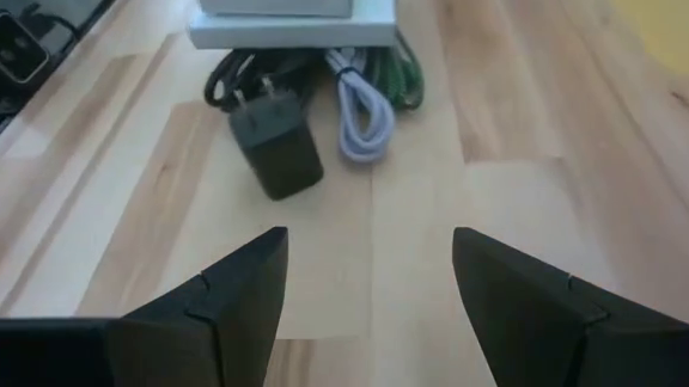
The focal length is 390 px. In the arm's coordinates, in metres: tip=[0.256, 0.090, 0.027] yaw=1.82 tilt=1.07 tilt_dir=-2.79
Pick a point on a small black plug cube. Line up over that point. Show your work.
Small black plug cube: pixel (276, 141)
Spot straight below the gripper: (387, 306)
Gap right in the picture ≈ -0.038 m
Gap up in the picture ≈ 0.060 m
Picture right, in the arm's axes = (cos(yaw), sin(yaw)) = (cos(1.82), sin(1.82)) = (-0.247, 0.969)
Picture up, in the arm's axes = (-sin(yaw), cos(yaw)) = (-0.969, -0.247)
Move = gap right · picture right + gap up · picture up = -0.038 · (-0.247, 0.969) + 0.060 · (-0.969, -0.247) = (-0.049, -0.052) m
Target = tip + move = (0.256, 0.090) + (-0.049, -0.052) = (0.207, 0.038) m
Length of the move = √((-0.049)² + (-0.052)²) = 0.071 m
Lined up before moving (within 0.02 m)? 0.071 ≥ 0.02, so no
